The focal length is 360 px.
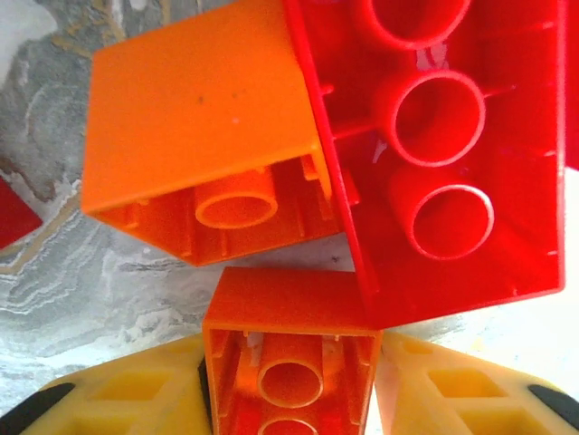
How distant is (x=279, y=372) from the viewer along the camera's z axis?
0.077m

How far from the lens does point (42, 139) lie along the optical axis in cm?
7.3

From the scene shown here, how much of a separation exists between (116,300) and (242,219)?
0.051m

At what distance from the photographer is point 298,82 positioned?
0.147ft

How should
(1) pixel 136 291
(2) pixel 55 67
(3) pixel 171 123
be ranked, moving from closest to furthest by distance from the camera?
(3) pixel 171 123 → (2) pixel 55 67 → (1) pixel 136 291

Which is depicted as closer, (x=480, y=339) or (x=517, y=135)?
(x=517, y=135)

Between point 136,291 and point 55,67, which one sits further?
point 136,291

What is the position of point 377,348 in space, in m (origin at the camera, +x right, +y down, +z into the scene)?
(0.015, 0.024, 0.064)

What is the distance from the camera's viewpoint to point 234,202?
0.061 meters

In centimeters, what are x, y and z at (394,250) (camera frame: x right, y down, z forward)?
(1.8, 0.6, 6.4)

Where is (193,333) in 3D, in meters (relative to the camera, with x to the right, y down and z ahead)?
(-0.026, 0.030, 0.093)

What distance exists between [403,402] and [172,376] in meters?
0.044

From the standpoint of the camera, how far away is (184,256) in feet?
0.214

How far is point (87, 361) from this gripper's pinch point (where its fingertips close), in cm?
6.0

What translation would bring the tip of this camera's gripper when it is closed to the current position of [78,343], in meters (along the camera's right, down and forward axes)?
(-0.060, -0.001, 0.003)

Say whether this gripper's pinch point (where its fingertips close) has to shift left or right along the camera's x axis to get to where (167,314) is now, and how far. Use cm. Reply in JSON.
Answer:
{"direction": "left", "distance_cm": 3.4}

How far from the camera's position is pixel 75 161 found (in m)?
0.075

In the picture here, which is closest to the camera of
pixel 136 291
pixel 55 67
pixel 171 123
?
pixel 171 123

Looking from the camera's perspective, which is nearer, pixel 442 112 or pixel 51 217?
pixel 442 112

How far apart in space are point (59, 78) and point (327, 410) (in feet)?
0.300

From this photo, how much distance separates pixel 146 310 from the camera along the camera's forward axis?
9.0 centimetres

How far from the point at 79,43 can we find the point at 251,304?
0.193 ft

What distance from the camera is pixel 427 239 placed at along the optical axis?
5.8 cm

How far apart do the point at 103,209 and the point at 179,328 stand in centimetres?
5.6

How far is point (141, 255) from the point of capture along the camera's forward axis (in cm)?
8.4

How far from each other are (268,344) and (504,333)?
0.061 meters
